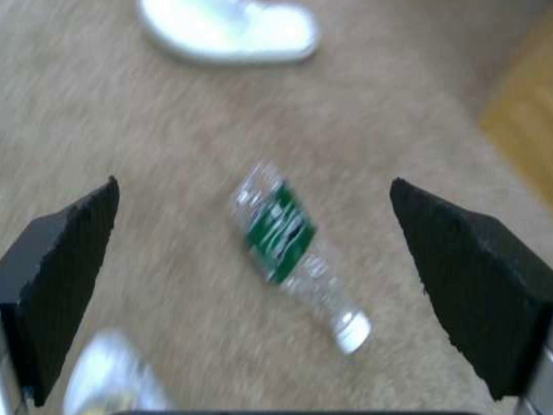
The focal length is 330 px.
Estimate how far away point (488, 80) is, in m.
0.590
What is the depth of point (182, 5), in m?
0.419
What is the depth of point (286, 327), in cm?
33.3
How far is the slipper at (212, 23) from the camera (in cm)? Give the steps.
Physical size ≈ 25.7 cm
Opposite edges: (137, 7), (317, 45)
Apparent size = √((317 - 137)² + (45 - 7)²) = 184 px
Depth = focal length · physical size / apparent size = 330 · 25.7 / 184 = 46.1 cm
